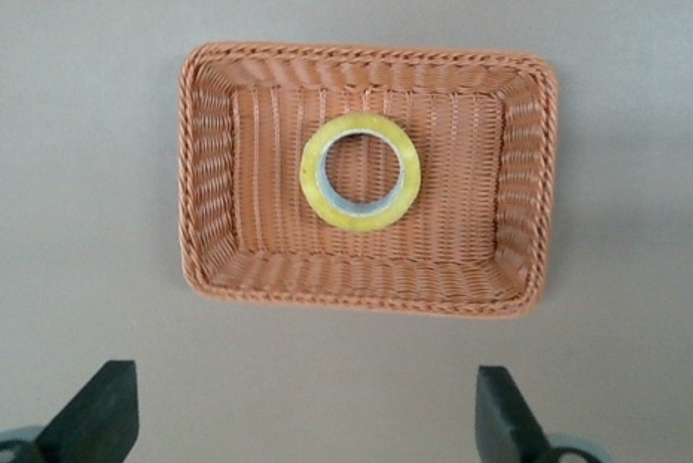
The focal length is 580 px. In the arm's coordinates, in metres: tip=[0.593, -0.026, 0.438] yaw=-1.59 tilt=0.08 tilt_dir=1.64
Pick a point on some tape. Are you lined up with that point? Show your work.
Tape: pixel (351, 216)
Spot straight below the gripper: (367, 201)
Error right in the image ≈ -0.014 m
Error up in the image ≈ -0.011 m
Image right, in the arm's axes = (cos(yaw), sin(yaw)) = (cos(-1.59), sin(-1.59)) = (-0.019, -1.000)
Image up, in the arm's axes = (-sin(yaw), cos(yaw)) = (1.000, -0.019)
Move = error right × image right + error up × image up = -0.014 × (-0.019, -1.000) + (-0.011) × (1.000, -0.019) = (-0.011, 0.014) m
New position = tip + move = (0.593, -0.026) + (-0.011, 0.014) = (0.582, -0.012) m
Distance to move = √((-0.011)² + 0.014²) = 0.018 m
Lined up (within 0.02 m)? 0.018 < 0.02, so yes
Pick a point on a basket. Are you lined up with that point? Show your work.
Basket: pixel (464, 253)
Spot straight below the gripper: (367, 201)
Error right in the image ≈ 0.098 m
Error up in the image ≈ -0.056 m
Image right, in the arm's axes = (cos(yaw), sin(yaw)) = (cos(-1.59), sin(-1.59)) = (-0.019, -1.000)
Image up, in the arm's axes = (-sin(yaw), cos(yaw)) = (1.000, -0.019)
Move = error right × image right + error up × image up = 0.098 × (-0.019, -1.000) + (-0.056) × (1.000, -0.019) = (-0.058, -0.097) m
New position = tip + move = (0.593, -0.026) + (-0.058, -0.097) = (0.535, -0.123) m
Distance to move = √((-0.058)² + (-0.097)²) = 0.113 m
Lined up (within 0.02 m)? 0.113 ≥ 0.02, so no
